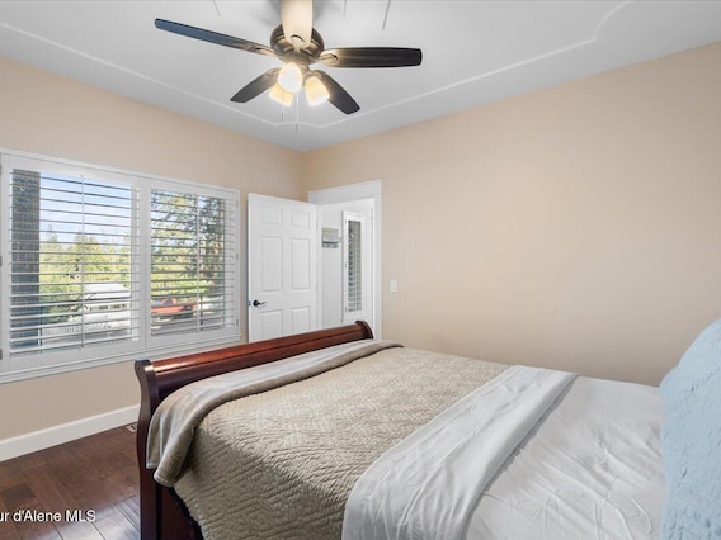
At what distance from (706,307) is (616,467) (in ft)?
6.27

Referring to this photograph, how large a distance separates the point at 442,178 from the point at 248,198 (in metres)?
1.94

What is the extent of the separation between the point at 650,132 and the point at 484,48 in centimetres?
124

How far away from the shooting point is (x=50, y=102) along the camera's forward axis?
2.72 meters

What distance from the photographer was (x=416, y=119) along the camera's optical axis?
135 inches

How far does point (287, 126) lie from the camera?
3664 mm

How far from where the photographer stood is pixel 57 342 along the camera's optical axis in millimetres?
2722

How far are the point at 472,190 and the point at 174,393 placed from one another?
2.68 m

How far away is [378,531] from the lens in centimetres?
86

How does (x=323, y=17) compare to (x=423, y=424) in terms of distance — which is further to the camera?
(x=323, y=17)

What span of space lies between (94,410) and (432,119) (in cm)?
375

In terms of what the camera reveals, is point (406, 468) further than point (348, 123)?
No

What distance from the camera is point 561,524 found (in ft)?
2.60

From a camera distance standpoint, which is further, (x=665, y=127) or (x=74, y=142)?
(x=74, y=142)

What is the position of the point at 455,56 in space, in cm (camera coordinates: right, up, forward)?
(64, 144, 244)

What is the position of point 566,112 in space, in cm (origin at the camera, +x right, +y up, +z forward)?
(155, 119, 270)

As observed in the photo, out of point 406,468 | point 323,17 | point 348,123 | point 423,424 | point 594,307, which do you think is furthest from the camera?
point 348,123

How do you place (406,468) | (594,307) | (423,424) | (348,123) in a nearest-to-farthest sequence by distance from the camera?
(406,468) → (423,424) → (594,307) → (348,123)

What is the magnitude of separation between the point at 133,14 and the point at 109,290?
195cm

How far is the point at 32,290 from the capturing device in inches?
103

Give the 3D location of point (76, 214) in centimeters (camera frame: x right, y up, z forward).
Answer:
(-212, 41, 279)

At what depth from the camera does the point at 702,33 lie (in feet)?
6.97

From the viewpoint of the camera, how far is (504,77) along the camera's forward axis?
2.68 meters
